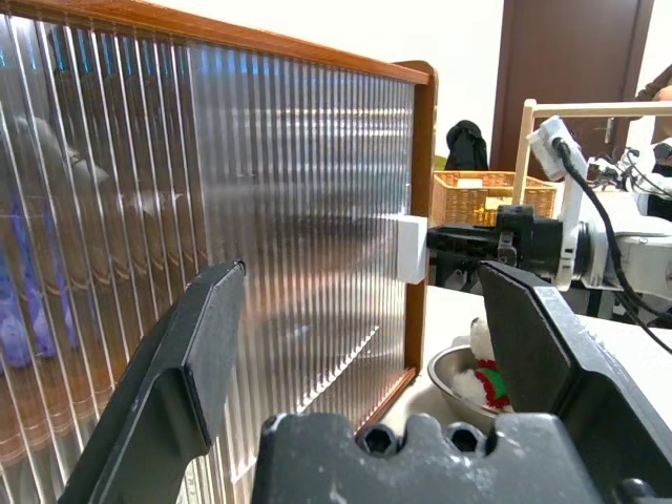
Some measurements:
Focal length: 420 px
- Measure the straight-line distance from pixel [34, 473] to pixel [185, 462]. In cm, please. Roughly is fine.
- approx 11 cm
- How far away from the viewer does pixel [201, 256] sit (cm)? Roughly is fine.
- Looks like 19 cm.
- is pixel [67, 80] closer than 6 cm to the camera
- no
